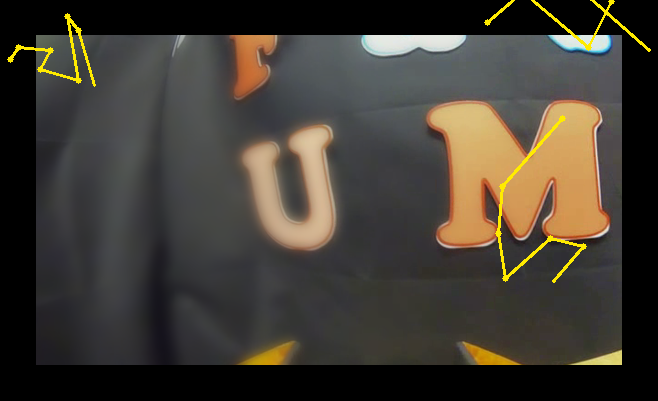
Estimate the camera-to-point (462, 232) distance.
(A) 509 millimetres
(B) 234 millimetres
(A)

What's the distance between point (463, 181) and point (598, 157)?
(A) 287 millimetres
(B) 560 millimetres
(A)

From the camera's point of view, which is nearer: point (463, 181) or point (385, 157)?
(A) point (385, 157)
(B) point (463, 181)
(B)

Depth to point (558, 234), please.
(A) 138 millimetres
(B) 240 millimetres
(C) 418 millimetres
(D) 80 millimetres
(C)

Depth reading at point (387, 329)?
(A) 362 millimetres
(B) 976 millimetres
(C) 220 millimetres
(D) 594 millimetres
(D)

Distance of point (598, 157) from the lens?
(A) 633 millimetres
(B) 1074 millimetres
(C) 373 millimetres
(C)

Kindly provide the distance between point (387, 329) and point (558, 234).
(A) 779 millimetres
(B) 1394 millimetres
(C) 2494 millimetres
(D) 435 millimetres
(D)

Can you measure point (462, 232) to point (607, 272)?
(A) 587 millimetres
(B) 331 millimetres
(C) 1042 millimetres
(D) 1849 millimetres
(B)

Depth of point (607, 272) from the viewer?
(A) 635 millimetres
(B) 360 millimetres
(B)

